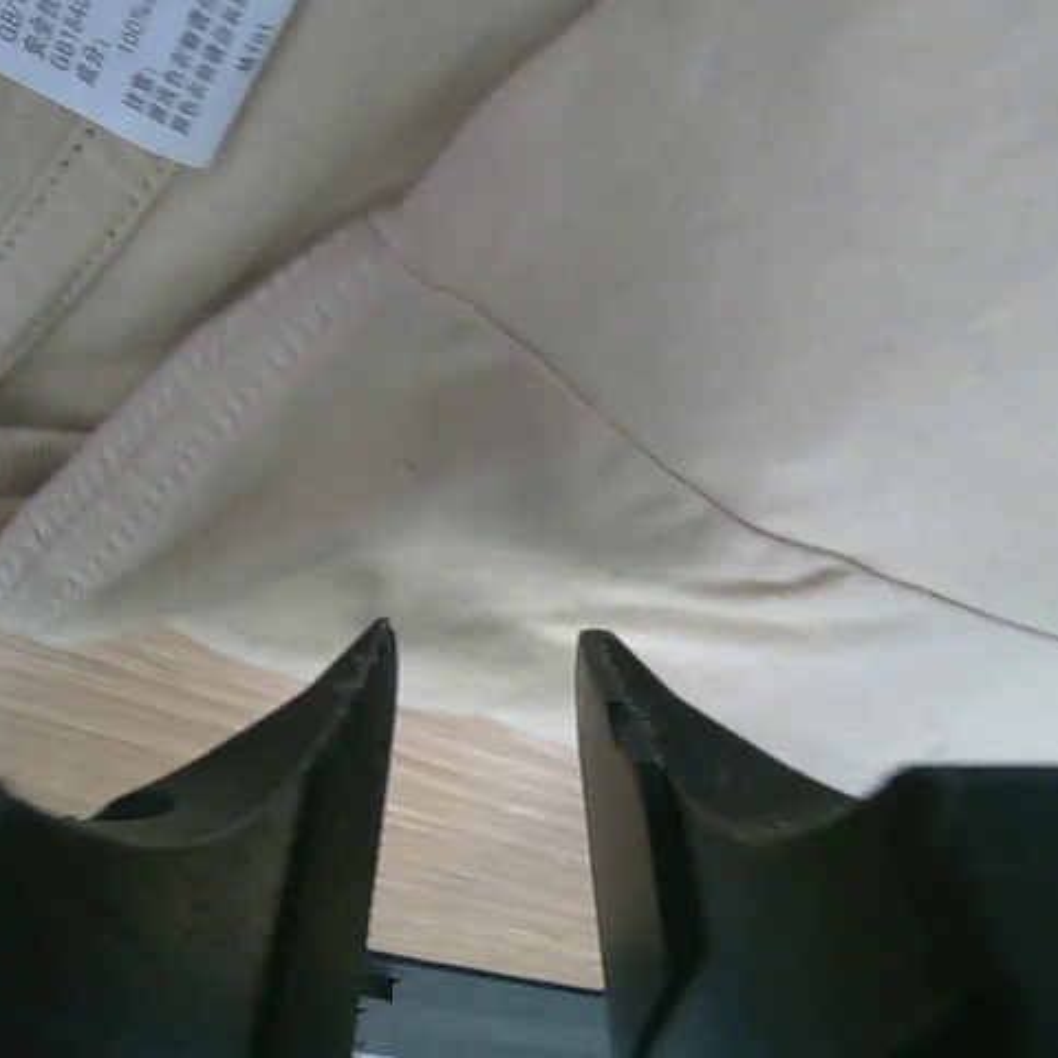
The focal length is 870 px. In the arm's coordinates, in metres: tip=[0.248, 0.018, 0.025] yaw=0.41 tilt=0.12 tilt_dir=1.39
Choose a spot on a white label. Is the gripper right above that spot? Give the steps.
White label: pixel (159, 71)
Going straight down, the gripper lands at: (486, 573)
Offset right in the picture: about -0.035 m
Offset up in the picture: about 0.088 m
Picture right, in the arm's axes = (cos(yaw), sin(yaw)) = (cos(0.41), sin(0.41)) = (0.917, 0.399)
Picture up, in the arm's axes = (-sin(yaw), cos(yaw)) = (-0.399, 0.917)
Move = offset right * picture right + offset up * picture up = -0.035 * (0.917, 0.399) + 0.088 * (-0.399, 0.917) = (-0.067, 0.067) m
Target = tip + move = (0.248, 0.018) + (-0.067, 0.067) = (0.181, 0.085) m
Length of the move = sqrt((-0.067)^2 + 0.067^2) = 0.095 m
Lined up (within 0.02 m)? 0.095 >= 0.02, so no
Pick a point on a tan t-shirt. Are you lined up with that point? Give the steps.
Tan t-shirt: pixel (761, 340)
Going straight down, the gripper lands at: (486, 573)
Offset right in the picture: about 0.039 m
Offset up in the picture: about 0.050 m
Picture right, in the arm's axes = (cos(yaw), sin(yaw)) = (cos(0.41), sin(0.41)) = (0.917, 0.399)
Picture up, in the arm's axes = (-sin(yaw), cos(yaw)) = (-0.399, 0.917)
Move = offset right * picture right + offset up * picture up = 0.039 * (0.917, 0.399) + 0.050 * (-0.399, 0.917) = (0.016, 0.061) m
Target = tip + move = (0.248, 0.018) + (0.016, 0.061) = (0.264, 0.079) m
Length of the move = sqrt(0.016^2 + 0.061^2) = 0.063 m
Lined up (within 0.02 m)? 0.063 >= 0.02, so no
